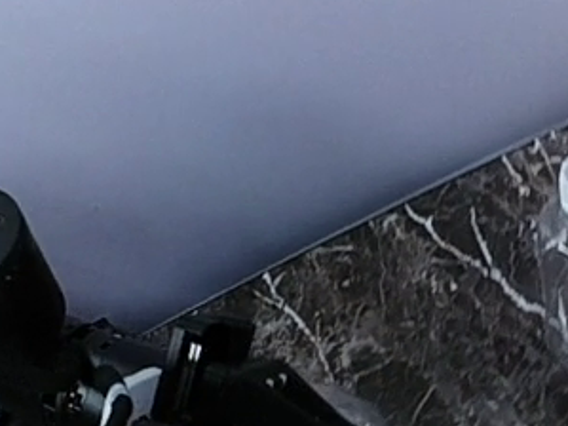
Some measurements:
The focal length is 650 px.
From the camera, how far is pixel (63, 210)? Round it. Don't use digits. sixty-one centimetres
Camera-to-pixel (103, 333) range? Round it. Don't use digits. twenty-nine centimetres
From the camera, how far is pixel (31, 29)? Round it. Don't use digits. fifty-one centimetres
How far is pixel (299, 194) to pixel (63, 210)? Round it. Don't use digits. twenty-four centimetres
